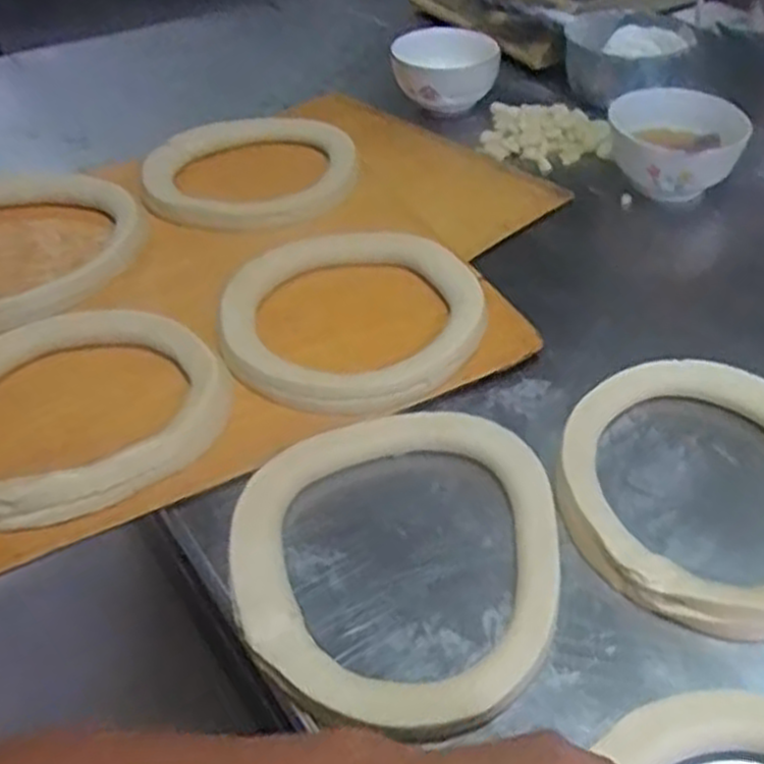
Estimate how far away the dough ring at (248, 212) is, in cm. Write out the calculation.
Edges: (142, 184), (357, 164)
Actual size ~ 23.8 cm
Size in pixels = sqrt((357 - 142)**2 + (184 - 164)**2) = 216 px
Focal length ~ 810 px
Distance = focal length * actual size / size in pixels = 810 * 23.8 / 216 = 89.2 cm
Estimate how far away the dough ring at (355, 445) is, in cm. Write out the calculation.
Edges: (228, 576), (560, 576)
Actual size ~ 21.6 cm
Size in pixels = 560 - 228 = 332 px
Distance = focal length * actual size / size in pixels = 810 * 21.6 / 332 = 52.7 cm
